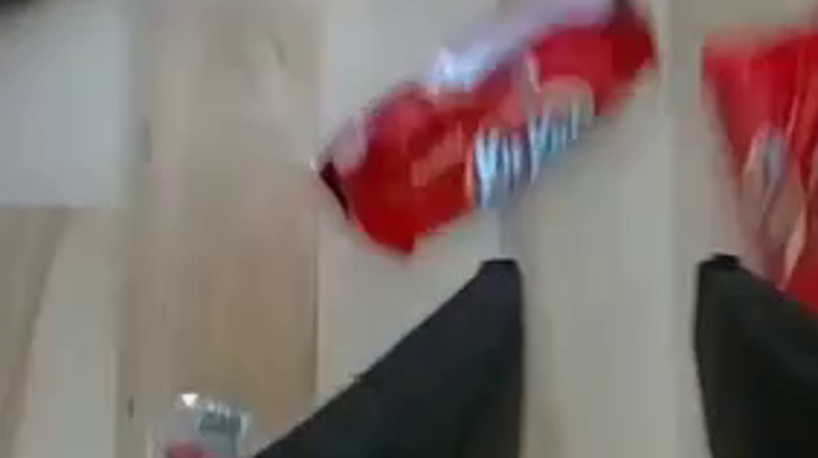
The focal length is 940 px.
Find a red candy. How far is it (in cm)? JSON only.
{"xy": [471, 126], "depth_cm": 22.6}
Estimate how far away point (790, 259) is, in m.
0.246
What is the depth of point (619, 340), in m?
0.236
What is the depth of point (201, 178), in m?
0.212
